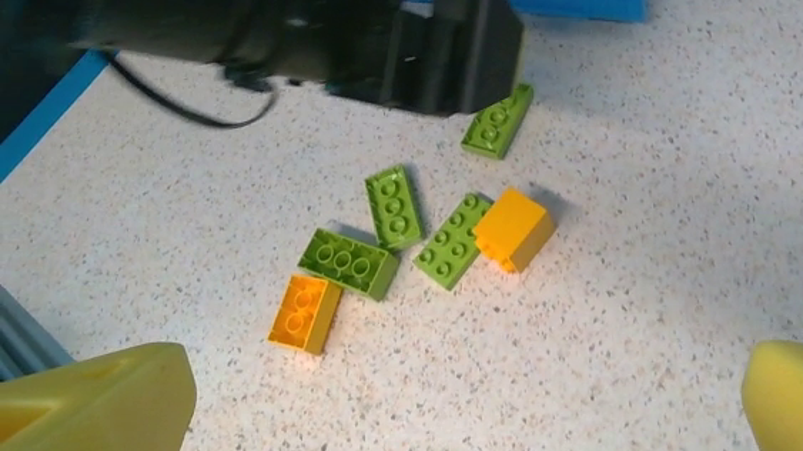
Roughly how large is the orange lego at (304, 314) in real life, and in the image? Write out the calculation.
Real span ≈ 4.7 cm
Edges: (294, 347), (317, 278)
Span in pixels = sqrt((317 - 294)^2 + (347 - 278)^2) = 73 px
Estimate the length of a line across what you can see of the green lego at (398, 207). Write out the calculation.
Real span ≈ 3.2 cm
Edges: (372, 215), (413, 204)
Span in pixels = sqrt((413 - 372)^2 + (215 - 204)^2) = 42 px
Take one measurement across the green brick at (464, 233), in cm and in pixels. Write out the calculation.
Real span ≈ 6.6 cm
Edges: (430, 277), (490, 201)
Span in pixels = sqrt((490 - 430)^2 + (277 - 201)^2) = 97 px
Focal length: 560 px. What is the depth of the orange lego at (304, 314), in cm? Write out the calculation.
Distance = focal length * real span / span in pixels = 560 * 4.7 / 73 = 36.1 cm
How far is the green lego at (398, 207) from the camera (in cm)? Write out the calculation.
Distance = focal length * real span / span in pixels = 560 * 3.2 / 42 = 42.7 cm
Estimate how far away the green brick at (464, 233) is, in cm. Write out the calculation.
Distance = focal length * real span / span in pixels = 560 * 6.6 / 97 = 38.1 cm
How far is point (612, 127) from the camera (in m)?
0.395
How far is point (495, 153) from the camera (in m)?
0.402
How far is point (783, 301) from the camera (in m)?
0.306
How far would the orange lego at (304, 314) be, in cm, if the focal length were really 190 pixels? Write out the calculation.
Distance = focal length * real span / span in pixels = 190 * 4.7 / 73 = 12.2 cm
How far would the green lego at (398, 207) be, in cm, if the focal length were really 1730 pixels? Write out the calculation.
Distance = focal length * real span / span in pixels = 1730 * 3.2 / 42 = 131.8 cm
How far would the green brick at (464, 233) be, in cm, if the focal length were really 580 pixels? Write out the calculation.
Distance = focal length * real span / span in pixels = 580 * 6.6 / 97 = 39.5 cm
